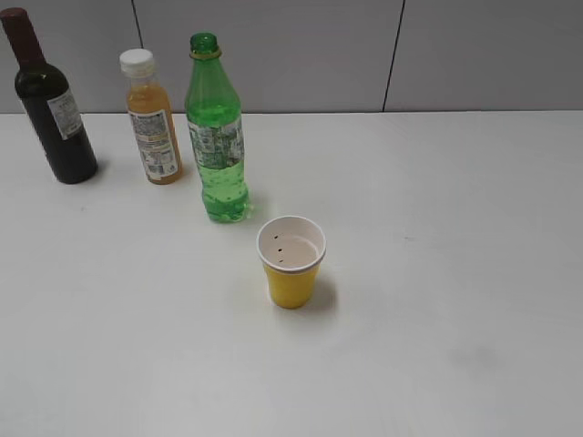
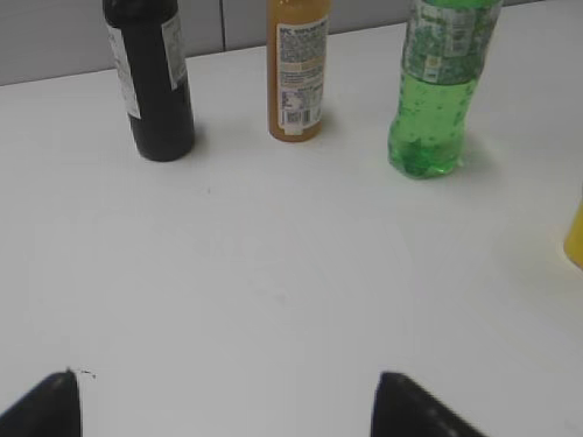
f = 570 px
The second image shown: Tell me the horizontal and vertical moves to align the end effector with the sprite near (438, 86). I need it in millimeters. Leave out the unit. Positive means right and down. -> (154, -47)
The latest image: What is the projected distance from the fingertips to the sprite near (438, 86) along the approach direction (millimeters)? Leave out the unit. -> 323
